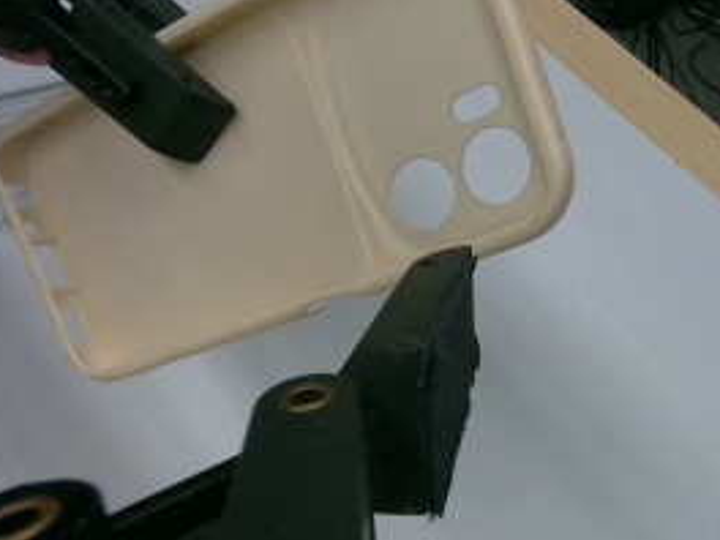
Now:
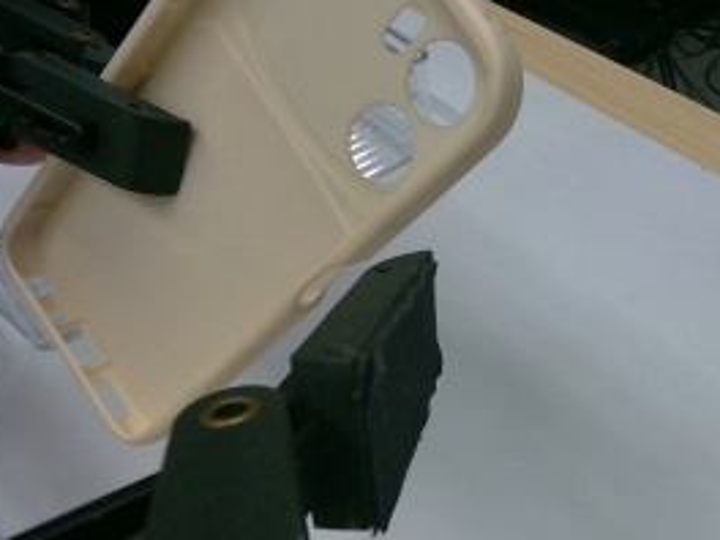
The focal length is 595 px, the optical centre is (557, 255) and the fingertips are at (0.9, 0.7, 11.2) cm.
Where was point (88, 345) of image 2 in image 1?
[59, 265]
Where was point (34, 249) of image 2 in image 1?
[21, 157]
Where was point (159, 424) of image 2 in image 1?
[123, 366]
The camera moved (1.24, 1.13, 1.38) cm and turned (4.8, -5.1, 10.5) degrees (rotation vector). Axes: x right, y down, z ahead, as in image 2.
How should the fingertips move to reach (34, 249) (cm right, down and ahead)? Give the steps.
Same point in image 1: (21, 157)
Lens distortion: small
Without the rotation = (21, 157) rotated by (-4.8, 5.1, -10.5) degrees = (108, 299)
Shift in x = 108 - 34 = 74 px
Pixels from centre = 108 - 557 = -449 px
Depth = (focal length * move right - pixels from centre * move ahead) / shift = (595 * 1.24 - (-449) * 1.38) / 74 = (737.8 - (-619.62)) / 74 = 1357.42 / 74 = 18.3 cm
Right of the camera: about -16.3 cm
Down from the camera: about -0.2 cm
From the fingertips = (right, down, depth) - fingertips = (-16.3, -0.2, 18.3) - (0.9, 0.7, 11.2) = (-17.2, -0.9, 7.1) cm
Between the fingers? no
